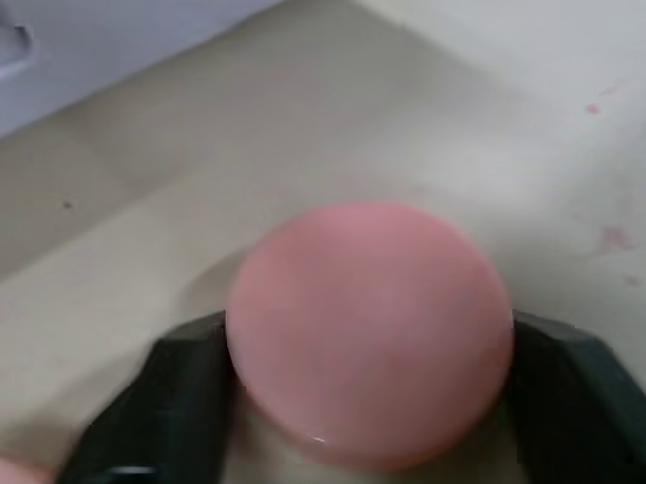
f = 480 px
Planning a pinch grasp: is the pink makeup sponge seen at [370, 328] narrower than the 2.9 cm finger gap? no
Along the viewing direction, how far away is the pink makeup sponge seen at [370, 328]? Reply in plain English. It's roughly 8.5 cm from the lens.
